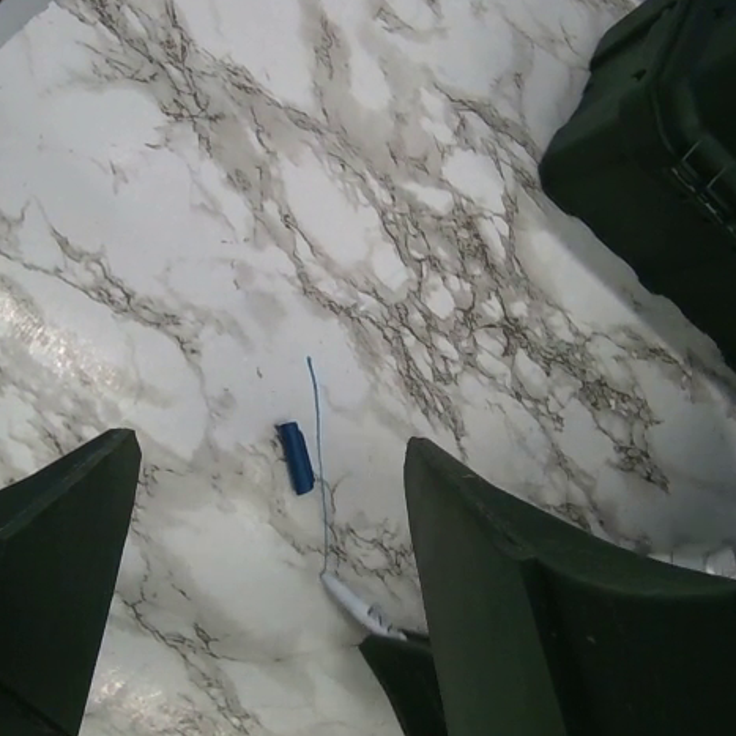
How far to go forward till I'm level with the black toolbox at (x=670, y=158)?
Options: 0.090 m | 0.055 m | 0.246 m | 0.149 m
0.246 m
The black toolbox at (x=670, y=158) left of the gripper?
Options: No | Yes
No
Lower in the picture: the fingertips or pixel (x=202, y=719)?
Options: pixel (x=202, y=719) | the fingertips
pixel (x=202, y=719)
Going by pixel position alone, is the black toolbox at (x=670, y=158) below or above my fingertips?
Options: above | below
above
